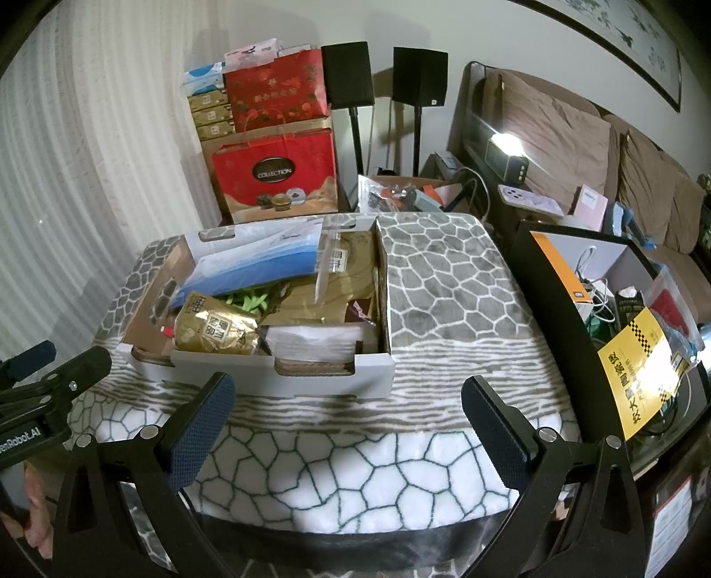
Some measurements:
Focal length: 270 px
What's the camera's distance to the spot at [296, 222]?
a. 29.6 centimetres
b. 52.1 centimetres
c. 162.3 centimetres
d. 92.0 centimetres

a

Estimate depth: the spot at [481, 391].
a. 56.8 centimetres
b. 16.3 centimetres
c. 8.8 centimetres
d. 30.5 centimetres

c

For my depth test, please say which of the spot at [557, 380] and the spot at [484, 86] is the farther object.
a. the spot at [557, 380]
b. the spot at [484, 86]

b

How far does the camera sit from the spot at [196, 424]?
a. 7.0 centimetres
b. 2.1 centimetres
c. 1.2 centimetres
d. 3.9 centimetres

a

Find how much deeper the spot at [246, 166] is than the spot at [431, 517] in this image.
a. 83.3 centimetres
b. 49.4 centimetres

b

